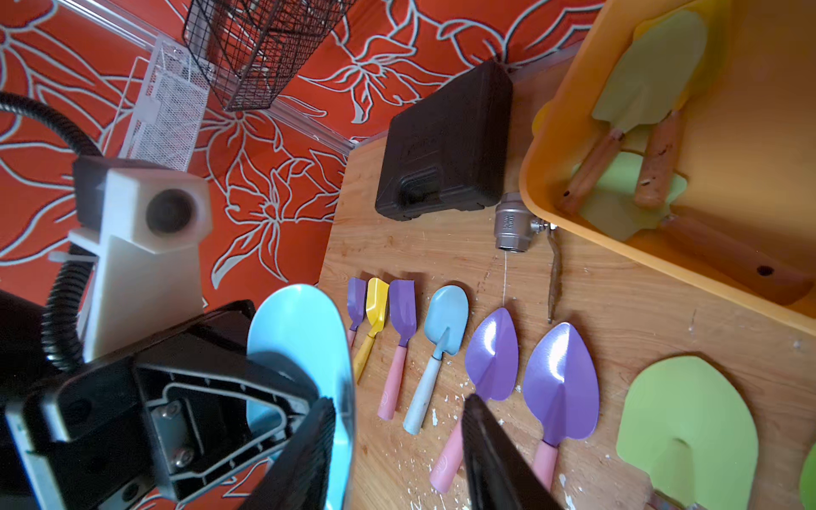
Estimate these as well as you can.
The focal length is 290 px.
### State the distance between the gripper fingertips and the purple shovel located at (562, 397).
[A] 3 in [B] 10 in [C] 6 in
[B]

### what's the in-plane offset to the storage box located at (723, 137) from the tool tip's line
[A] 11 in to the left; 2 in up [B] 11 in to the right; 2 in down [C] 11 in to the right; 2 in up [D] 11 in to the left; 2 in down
[C]

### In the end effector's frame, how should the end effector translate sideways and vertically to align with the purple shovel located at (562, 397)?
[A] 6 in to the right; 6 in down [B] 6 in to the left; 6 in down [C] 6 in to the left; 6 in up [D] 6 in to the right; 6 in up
[A]

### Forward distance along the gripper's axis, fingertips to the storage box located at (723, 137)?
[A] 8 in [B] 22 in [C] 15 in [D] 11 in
[A]

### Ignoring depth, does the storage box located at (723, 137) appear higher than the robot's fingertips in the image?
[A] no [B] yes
[B]

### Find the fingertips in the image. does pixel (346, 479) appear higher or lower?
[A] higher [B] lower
[B]

